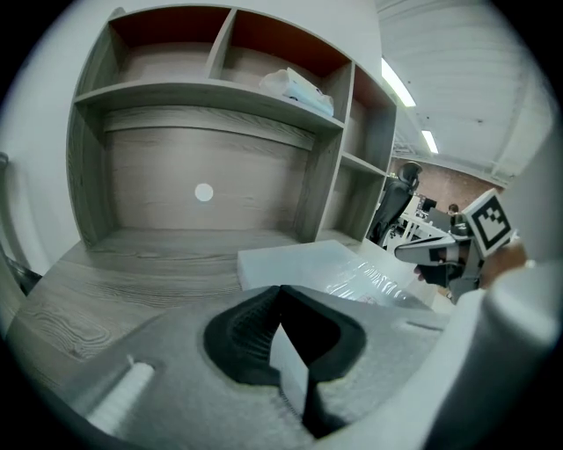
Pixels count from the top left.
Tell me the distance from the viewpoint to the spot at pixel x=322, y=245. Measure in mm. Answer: about 287 mm
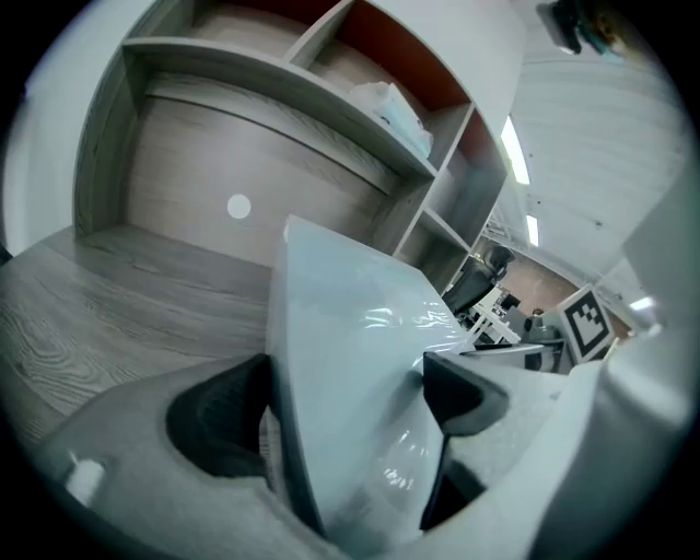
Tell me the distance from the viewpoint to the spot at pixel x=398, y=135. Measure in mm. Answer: about 203 mm
